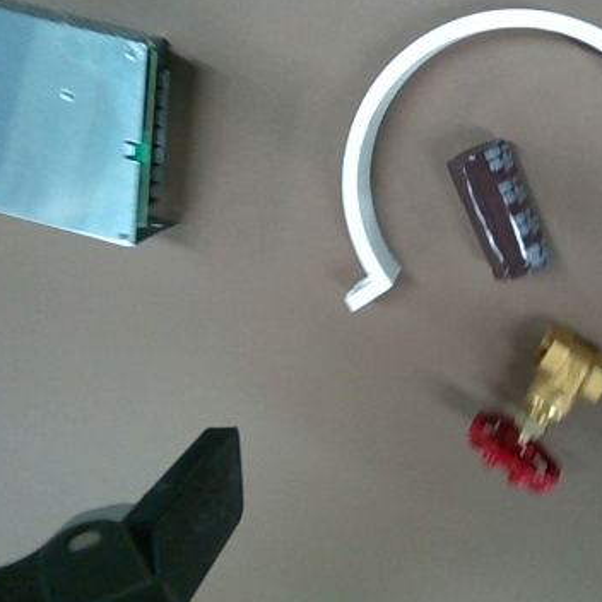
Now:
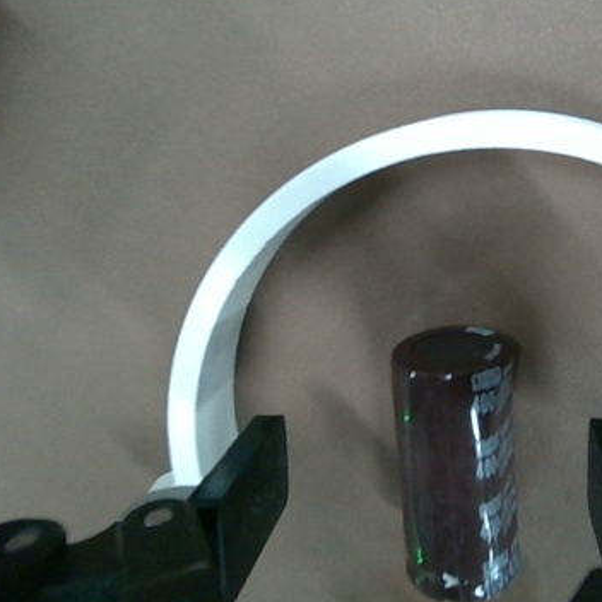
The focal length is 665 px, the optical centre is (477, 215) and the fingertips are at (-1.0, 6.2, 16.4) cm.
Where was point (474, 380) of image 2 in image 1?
[486, 154]
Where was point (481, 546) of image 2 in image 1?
[516, 240]
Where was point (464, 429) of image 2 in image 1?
[489, 181]
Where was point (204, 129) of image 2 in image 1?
[319, 90]
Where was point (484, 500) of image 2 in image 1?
[512, 214]
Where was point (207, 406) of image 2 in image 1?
[369, 226]
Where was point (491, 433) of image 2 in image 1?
[506, 179]
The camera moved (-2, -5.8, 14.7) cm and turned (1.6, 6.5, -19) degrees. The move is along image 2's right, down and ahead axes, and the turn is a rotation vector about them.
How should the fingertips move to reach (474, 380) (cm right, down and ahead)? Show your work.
In image 1: (486, 154)
Lens distortion: small
With the camera's turn undone = (486, 154) rotated by (-1.6, -6.5, 19) degrees = (428, 166)
Disparity in y = 166 − 380 = -214 px
Pixels from centre = 166 − 215 = -49 px
Depth = (focal length × move down − pixels from centre × move ahead) ÷ disparity = (665 × (-5.8) − (-49) × 14.7) ÷ (-214) = (-3857 − (-720.3)) ÷ (-214) = -3136.7 ÷ (-214) = 14.7 cm
Right of the camera = (x − centre x) × depth ÷ focal length = (474 − 477) × 14.7 ÷ 665 = -0.1 cm
Down from the camera = (y − centre y) × depth ÷ focal length = (380 − 215) × 14.7 ÷ 665 = 3.6 cm
From the fingertips = (right, down, depth) − fingertips = (-0.1, 3.6, 14.7) − (-1.0, 6.2, 16.4) = (0.9, -2.6, -1.7) cm
Between the fingers? no
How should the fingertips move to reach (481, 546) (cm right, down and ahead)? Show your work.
In image 1: (516, 240)
Lens distortion: small
With the camera's turn undone = (516, 240) rotated by (-1.6, -6.5, 19) degrees = (428, 257)
Disparity in y = 257 − 546 = -289 px
Pixels from centre = 257 − 215 = 42 px
Depth = (focal length × move down − pixels from centre × move ahead) ÷ disparity = (665 × (-5.8) − 42 × 14.7) ÷ (-289) = (-3857 − 617.4) ÷ (-289) = -4474.4 ÷ (-289) = 15.5 cm
Right of the camera = (x − centre x) × depth ÷ focal length = (481 − 477) × 15.5 ÷ 665 = 0.1 cm
Down from the camera = (y − centre y) × depth ÷ focal length = (546 − 215) × 15.5 ÷ 665 = 7.7 cm
From the fingertips = (right, down, depth) − fingertips = (0.1, 7.7, 15.5) − (-1.0, 6.2, 16.4) = (1.1, 1.5, -0.9) cm
Between the fingers? maybe
